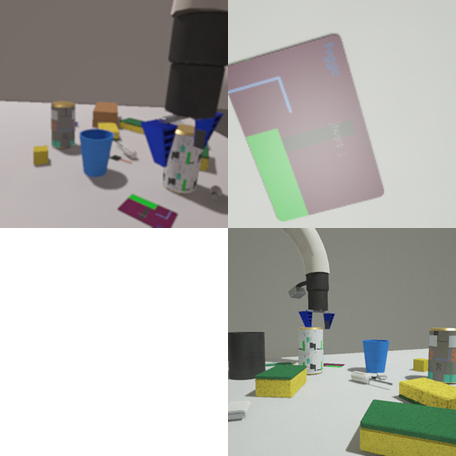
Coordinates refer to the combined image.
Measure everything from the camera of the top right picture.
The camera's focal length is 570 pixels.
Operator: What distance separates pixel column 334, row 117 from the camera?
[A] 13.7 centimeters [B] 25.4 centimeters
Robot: B
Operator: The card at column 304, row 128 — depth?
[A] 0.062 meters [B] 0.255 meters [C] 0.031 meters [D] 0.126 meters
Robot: B
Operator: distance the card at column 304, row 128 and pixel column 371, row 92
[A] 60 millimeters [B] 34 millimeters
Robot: B
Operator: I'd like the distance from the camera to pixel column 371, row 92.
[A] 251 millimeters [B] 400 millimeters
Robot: A
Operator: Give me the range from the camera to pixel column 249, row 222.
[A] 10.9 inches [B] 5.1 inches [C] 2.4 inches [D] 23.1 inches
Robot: A
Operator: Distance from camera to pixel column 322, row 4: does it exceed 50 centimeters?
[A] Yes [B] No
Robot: B
